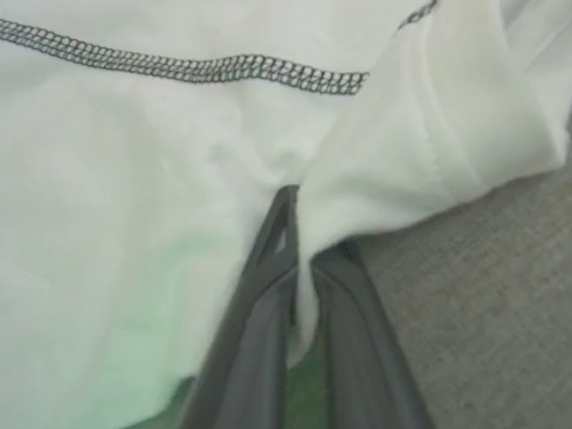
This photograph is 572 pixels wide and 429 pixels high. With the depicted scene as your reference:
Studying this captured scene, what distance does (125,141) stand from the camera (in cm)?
12.2

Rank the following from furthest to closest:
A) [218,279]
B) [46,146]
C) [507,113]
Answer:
[46,146], [218,279], [507,113]

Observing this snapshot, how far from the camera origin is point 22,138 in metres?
0.130

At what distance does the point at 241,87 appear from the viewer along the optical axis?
0.119 meters

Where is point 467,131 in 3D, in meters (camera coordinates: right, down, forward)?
(0.036, -0.017, 0.083)

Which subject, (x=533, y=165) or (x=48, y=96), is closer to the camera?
(x=533, y=165)

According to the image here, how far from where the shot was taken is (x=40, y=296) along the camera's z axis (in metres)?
0.113

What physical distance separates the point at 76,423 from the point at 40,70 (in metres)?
0.108

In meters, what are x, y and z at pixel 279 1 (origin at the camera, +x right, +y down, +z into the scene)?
(-0.002, -0.066, 0.126)

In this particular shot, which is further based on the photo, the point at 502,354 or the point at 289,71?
the point at 289,71

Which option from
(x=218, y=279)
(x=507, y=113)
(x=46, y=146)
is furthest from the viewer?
(x=46, y=146)

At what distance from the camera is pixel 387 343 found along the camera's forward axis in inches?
2.66

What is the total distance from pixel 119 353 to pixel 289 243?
5.1 centimetres

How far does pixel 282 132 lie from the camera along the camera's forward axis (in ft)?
0.363

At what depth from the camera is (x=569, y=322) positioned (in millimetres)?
86

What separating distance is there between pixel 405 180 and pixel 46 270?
96 millimetres

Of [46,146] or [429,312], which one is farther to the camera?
[46,146]

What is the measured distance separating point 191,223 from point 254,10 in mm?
71

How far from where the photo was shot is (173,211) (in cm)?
11.0

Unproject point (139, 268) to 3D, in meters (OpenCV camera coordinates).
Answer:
(-0.037, 0.013, 0.109)

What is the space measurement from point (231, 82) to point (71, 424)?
0.313 ft

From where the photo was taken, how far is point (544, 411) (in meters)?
0.083
